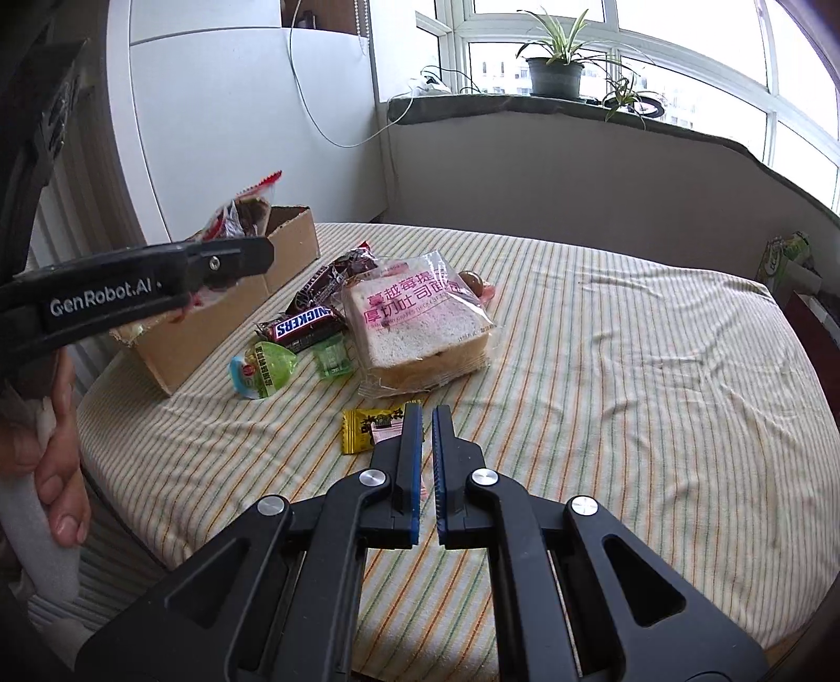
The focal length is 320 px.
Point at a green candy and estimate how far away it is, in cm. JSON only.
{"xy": [334, 357], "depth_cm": 22.5}
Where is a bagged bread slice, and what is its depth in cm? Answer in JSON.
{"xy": [420, 326], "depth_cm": 20.3}
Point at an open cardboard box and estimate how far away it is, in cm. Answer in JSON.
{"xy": [210, 336], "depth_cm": 24.1}
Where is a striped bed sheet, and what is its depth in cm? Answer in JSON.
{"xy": [630, 368], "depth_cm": 20.0}
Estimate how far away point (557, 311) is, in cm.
25.7
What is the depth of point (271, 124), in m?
0.43
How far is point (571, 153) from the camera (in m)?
0.58
